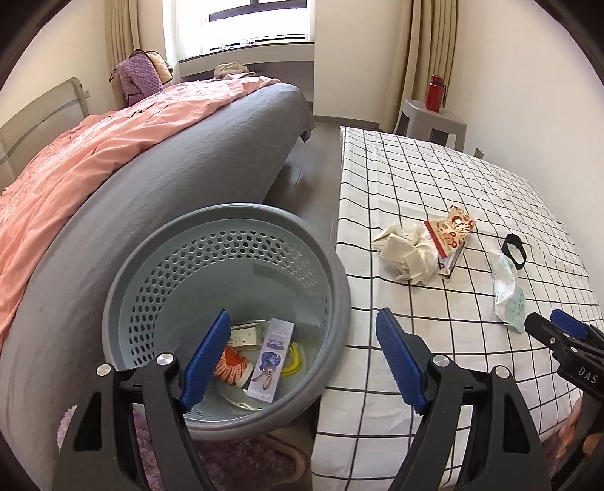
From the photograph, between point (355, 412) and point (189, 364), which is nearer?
point (189, 364)

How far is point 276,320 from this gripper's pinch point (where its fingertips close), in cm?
29.1

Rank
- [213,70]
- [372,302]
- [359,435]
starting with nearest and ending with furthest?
[359,435] → [372,302] → [213,70]

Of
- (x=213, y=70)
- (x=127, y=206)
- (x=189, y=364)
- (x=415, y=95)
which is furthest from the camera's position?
(x=213, y=70)

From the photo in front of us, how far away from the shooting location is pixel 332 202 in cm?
109.8

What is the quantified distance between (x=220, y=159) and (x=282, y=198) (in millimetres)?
664

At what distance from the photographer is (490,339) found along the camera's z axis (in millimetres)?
185

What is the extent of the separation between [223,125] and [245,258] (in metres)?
0.38

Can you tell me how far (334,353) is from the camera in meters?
0.17

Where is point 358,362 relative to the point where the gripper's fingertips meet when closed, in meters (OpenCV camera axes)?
(0.047, 0.053, 0.047)

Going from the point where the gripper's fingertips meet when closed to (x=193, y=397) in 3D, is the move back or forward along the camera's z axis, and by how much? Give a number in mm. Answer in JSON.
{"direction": "back", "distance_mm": 68}

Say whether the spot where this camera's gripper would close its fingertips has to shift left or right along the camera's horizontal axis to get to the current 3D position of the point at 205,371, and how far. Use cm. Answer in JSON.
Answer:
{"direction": "left", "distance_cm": 3.8}

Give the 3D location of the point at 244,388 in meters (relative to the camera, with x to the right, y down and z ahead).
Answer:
(-0.098, 0.219, 0.338)

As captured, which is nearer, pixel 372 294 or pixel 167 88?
pixel 372 294

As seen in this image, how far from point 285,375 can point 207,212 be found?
28.6 cm

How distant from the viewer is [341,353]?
17.3 cm

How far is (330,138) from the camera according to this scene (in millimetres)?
1610

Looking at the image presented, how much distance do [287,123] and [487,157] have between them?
3.444 feet

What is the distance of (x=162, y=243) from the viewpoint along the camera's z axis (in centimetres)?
26.5

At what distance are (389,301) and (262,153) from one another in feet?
1.95

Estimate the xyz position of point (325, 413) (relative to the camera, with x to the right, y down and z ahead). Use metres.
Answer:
(0.017, 0.120, 0.150)

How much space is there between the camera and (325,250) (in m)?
0.23

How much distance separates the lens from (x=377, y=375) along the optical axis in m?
0.17

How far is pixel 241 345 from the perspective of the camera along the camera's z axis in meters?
0.40

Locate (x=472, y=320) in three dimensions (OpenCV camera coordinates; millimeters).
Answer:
(190, 70, 203)

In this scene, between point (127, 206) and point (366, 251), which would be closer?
point (366, 251)

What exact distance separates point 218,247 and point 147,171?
0.22 m
